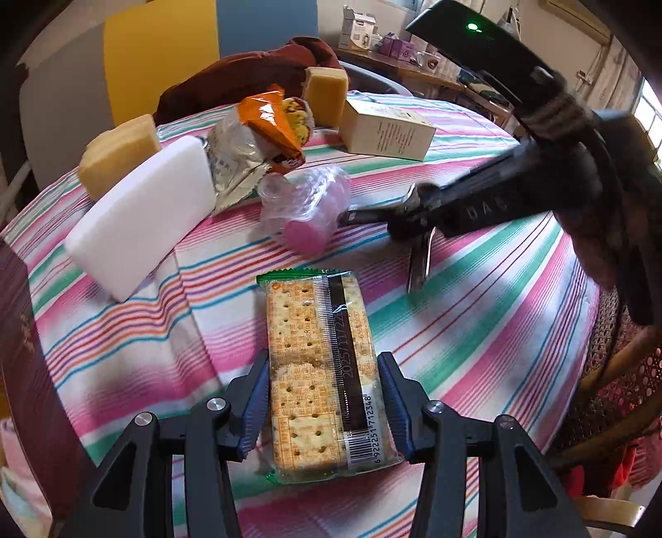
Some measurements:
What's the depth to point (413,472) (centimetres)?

About 10.7 cm

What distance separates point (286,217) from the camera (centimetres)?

About 15.5 cm

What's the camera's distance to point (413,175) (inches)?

About 9.9 in

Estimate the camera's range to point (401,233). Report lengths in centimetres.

About 17.1 cm

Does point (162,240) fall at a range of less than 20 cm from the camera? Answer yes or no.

Yes

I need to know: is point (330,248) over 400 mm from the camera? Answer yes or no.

No

